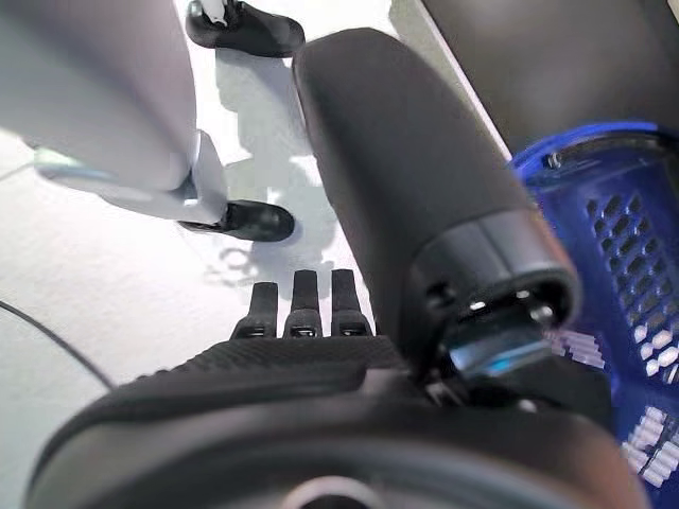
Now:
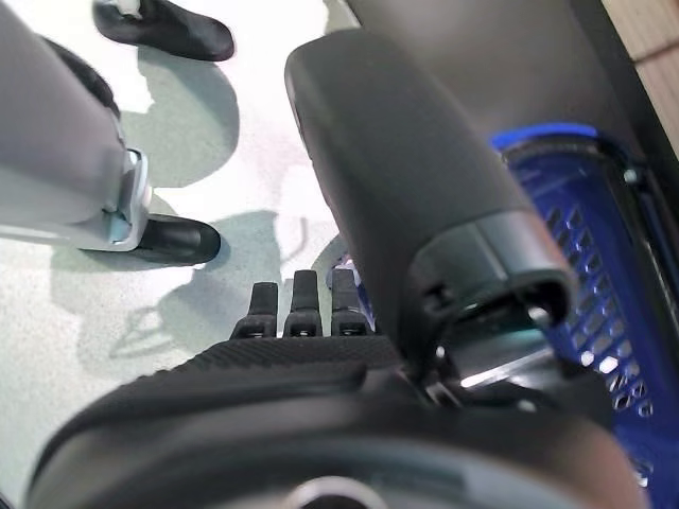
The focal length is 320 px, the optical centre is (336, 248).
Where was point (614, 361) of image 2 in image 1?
[665, 341]
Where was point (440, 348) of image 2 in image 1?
on the gripper
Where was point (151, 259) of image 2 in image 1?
[241, 237]
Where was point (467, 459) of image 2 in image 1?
on the gripper
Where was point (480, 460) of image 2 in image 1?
on the gripper
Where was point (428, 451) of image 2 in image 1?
on the gripper
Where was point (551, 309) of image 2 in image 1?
on the gripper
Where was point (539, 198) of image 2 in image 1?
[599, 185]
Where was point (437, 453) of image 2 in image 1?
on the gripper
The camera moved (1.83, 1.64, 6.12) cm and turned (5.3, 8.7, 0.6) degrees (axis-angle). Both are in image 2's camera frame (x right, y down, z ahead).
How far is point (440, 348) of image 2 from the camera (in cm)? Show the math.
Match in image 1: it moves with the camera, so can't triangulate
Depth by eye: about 5.9 cm
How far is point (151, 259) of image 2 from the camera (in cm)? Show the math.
Match in image 1: (241, 237)
Lens distortion: small
Without the rotation = (241, 237) rotated by (-5.3, -8.7, -0.6) degrees = (185, 268)
Shift in x = 185 - 151 = 34 px
Pixels from centre = 185 - 336 = -151 px
Depth = (focal length * move right - pixels from centre * move ahead) / shift = (320 * 1.83 - (-151) * 6.12) / 34 = (585.6 - (-924.12)) / 34 = 1509.72 / 34 = 44.4 cm
